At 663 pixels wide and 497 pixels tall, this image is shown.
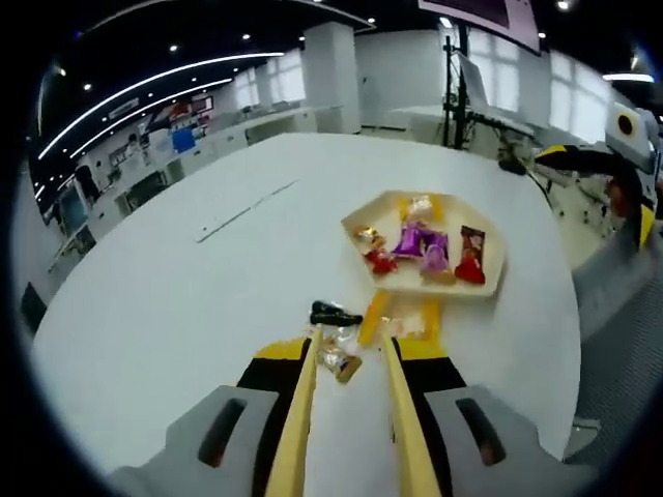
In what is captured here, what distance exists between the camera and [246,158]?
2.399ft

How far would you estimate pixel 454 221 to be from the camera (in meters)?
0.31

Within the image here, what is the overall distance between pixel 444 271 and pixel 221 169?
2.633 feet

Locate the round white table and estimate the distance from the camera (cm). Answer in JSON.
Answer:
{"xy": [208, 312], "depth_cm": 21.6}

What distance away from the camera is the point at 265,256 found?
28.7 cm

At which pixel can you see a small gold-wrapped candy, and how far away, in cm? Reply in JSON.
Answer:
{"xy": [338, 358], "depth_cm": 16.8}

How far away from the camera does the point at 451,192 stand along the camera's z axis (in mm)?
397

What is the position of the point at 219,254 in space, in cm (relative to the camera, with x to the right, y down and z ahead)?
(-20.0, 1.3, 30.0)

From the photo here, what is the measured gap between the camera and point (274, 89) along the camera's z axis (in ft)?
13.91

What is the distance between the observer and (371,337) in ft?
0.58

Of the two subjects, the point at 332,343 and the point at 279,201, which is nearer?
the point at 332,343

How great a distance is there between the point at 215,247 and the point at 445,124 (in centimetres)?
179.6

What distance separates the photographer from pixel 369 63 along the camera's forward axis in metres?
3.42

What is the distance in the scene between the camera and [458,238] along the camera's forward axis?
0.914 ft

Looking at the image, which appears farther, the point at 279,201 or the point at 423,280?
the point at 279,201

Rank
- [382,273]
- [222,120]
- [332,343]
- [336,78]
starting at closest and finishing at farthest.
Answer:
1. [332,343]
2. [382,273]
3. [222,120]
4. [336,78]

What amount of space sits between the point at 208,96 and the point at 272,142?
15.083ft

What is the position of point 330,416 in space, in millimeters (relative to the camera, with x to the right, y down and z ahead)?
(-13, 134, 133)

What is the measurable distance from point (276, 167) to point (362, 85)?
4.59m

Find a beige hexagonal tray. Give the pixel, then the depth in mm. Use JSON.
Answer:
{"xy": [359, 222], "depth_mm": 300}
